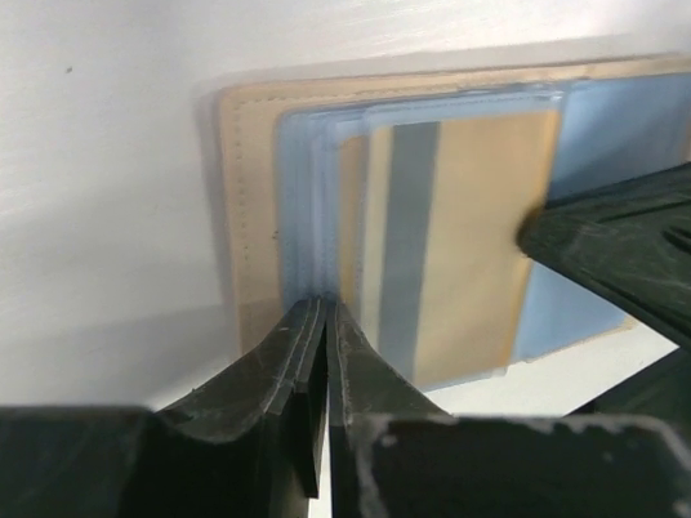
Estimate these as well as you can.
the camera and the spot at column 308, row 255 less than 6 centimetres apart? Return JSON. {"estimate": false}
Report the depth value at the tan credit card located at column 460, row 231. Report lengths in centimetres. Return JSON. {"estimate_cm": 16.0}
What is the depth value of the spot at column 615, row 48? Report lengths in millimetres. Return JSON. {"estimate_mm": 171}
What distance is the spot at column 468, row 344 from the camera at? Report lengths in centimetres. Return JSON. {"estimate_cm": 18.5}
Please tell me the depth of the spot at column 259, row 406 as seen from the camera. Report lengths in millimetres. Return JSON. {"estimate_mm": 78}
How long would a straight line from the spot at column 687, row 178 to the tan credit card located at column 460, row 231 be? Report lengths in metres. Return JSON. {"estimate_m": 0.060}
